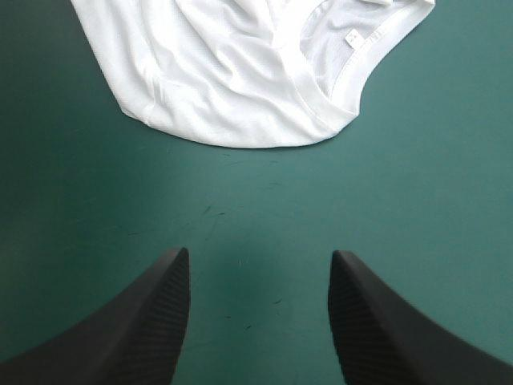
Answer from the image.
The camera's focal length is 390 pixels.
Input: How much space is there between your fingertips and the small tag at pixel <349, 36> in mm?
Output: 341 millimetres.
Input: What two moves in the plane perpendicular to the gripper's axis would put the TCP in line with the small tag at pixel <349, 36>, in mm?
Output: Right by 93 millimetres, up by 61 millimetres.
